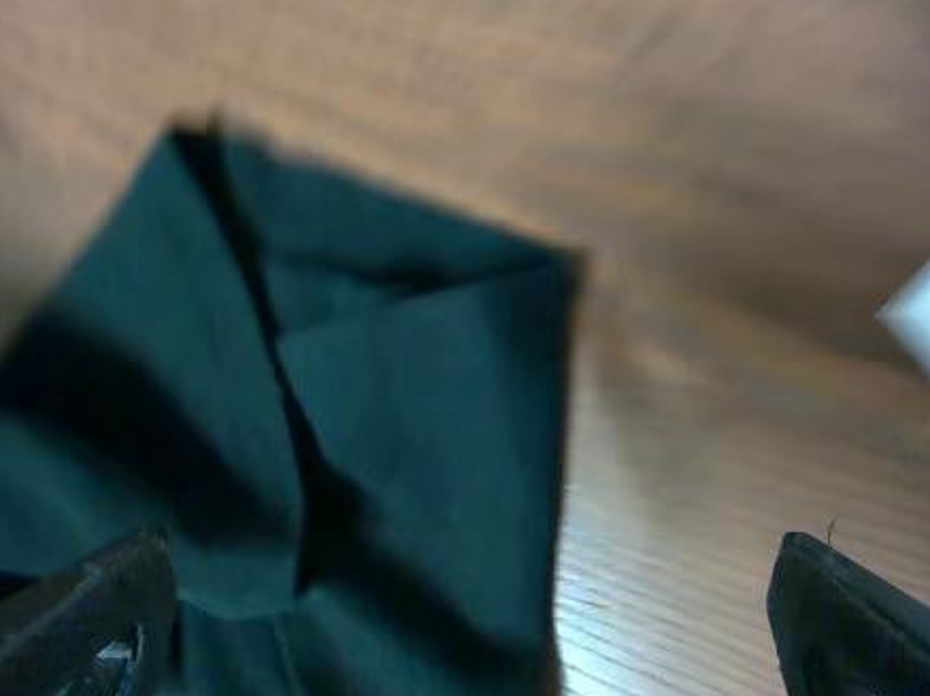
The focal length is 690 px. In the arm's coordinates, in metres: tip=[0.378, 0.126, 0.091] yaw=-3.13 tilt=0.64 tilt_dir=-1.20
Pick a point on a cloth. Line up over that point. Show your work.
Cloth: at (273, 388)
Going straight down, the gripper lands at: (567, 518)
Error right in the picture: about -0.091 m
Error up in the picture: about 0.037 m
Picture right, in the arm's axes = (cos(yaw), sin(yaw)) = (cos(-3.13), sin(-3.13)) = (-1.000, -0.012)
Picture up, in the arm's axes = (-sin(yaw), cos(yaw)) = (0.012, -1.000)
Move = error right * picture right + error up * picture up = -0.091 * (-1.000, -0.012) + 0.037 * (0.012, -1.000) = (0.091, -0.036) m
New position = tip + move = (0.378, 0.126) + (0.091, -0.036) = (0.469, 0.090) m
Length of the move = sqrt(0.091^2 + (-0.036)^2) = 0.098 m
Lined up to begin with (within 0.02 m)? 0.098 >= 0.02, so no
